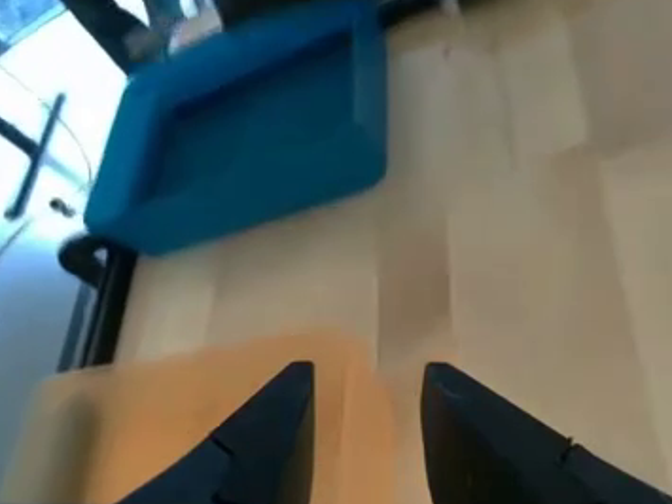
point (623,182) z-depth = 35.1 centimetres
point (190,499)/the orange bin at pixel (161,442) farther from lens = the orange bin at pixel (161,442)
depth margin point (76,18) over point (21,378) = 46.4 centimetres
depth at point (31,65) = 347.2 centimetres
